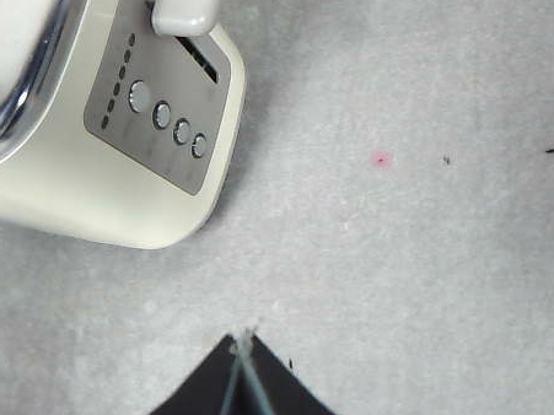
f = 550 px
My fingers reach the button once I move 50 millimetres left, 41 millimetres up and 142 millimetres forward.
